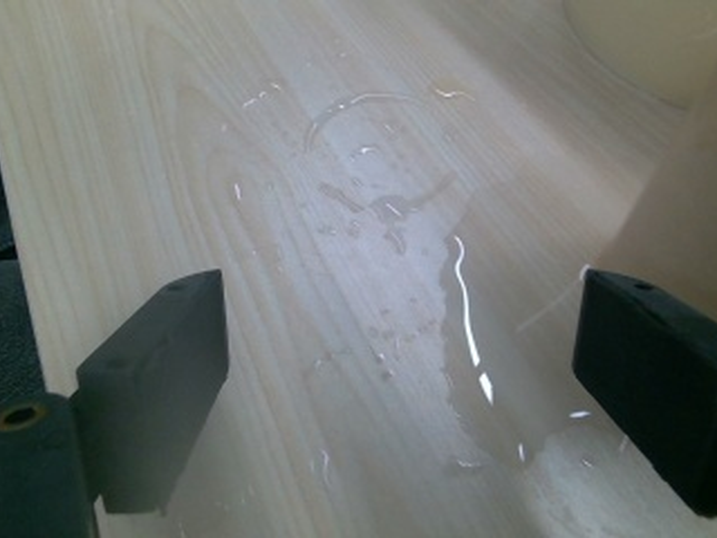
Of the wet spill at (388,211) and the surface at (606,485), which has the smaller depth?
surface at (606,485)
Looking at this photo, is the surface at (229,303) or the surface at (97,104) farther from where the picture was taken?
surface at (97,104)
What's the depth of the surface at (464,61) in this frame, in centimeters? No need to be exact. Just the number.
19
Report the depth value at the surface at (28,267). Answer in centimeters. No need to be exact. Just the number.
15
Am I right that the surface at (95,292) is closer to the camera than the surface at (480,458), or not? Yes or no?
No.
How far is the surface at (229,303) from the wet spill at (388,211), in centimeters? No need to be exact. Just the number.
6
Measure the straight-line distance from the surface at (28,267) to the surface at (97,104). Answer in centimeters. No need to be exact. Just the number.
7
